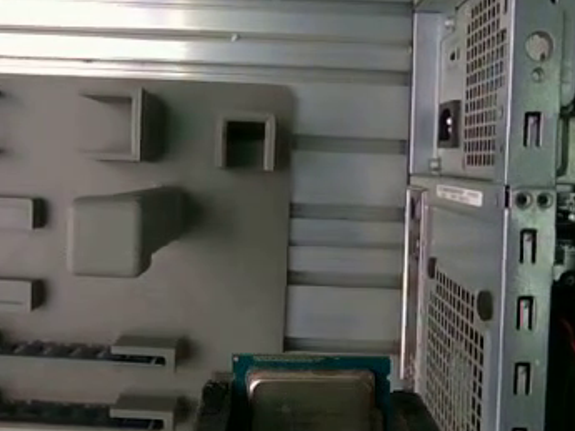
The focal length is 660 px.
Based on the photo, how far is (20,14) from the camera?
0.379 metres

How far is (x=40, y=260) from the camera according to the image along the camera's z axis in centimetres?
38.2

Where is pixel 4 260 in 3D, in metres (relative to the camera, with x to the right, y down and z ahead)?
(-0.165, 0.026, 0.381)

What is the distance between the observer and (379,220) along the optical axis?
0.386 metres

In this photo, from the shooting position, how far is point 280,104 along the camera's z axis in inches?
14.89

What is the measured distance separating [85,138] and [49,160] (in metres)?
0.025

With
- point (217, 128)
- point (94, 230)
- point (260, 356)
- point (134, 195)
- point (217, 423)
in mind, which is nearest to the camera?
point (217, 423)

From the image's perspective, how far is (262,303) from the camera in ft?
1.269

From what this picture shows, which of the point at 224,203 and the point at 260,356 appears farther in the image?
the point at 224,203

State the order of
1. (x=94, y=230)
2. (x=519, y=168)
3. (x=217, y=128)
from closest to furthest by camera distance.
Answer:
(x=519, y=168) → (x=94, y=230) → (x=217, y=128)

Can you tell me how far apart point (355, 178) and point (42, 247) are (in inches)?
7.32

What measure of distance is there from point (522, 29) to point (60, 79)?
26.5 centimetres

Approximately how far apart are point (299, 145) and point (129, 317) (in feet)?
0.462

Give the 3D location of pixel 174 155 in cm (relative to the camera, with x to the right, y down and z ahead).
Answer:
(-6.5, -3.5, 37.9)

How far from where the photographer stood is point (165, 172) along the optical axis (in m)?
0.380

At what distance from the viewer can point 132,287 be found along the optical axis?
38.5 cm

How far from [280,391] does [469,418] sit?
0.124 meters

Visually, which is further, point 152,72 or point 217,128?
point 152,72

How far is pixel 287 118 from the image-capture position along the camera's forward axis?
14.91 inches

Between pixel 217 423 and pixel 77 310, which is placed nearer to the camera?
pixel 217 423

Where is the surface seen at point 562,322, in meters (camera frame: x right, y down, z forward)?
(0.096, 0.037, 0.231)

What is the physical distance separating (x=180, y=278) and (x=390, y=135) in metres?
0.147

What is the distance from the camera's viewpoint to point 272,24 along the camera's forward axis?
37.8cm
